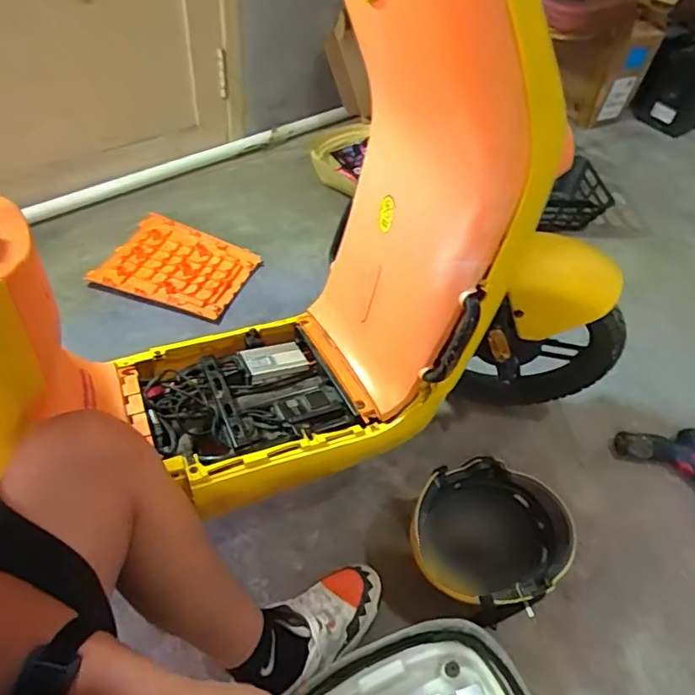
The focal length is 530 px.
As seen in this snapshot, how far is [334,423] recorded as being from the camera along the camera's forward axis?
783mm

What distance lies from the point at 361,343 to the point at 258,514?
346 millimetres

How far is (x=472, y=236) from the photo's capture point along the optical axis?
62.9 centimetres

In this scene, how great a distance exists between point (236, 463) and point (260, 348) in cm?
23.8

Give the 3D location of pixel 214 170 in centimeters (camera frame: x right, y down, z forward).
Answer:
(-36.6, -48.7, 146.5)

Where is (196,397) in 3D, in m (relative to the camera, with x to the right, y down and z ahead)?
(-0.222, 0.074, 0.784)

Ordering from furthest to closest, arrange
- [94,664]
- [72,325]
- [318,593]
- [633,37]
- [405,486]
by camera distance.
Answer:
[633,37] > [72,325] > [405,486] > [318,593] > [94,664]

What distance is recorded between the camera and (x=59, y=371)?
0.598 metres

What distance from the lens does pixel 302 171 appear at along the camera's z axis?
1587 millimetres

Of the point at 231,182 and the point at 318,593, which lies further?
the point at 231,182

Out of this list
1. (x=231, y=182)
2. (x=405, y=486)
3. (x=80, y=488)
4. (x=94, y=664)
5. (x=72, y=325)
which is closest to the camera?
(x=94, y=664)

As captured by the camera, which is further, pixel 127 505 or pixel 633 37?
pixel 633 37

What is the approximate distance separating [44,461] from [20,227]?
24.3cm

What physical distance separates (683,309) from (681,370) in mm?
164

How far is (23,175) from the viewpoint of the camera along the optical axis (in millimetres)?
1371

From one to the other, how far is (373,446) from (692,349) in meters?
0.922

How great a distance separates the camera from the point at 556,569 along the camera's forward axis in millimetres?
814

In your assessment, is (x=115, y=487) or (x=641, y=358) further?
(x=641, y=358)

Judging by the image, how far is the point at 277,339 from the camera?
2.998 ft

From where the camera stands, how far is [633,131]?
74.14 inches

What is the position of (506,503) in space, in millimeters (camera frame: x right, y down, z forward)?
(272, 267, 911)

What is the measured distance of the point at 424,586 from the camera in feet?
2.909

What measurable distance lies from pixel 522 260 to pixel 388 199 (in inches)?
7.66
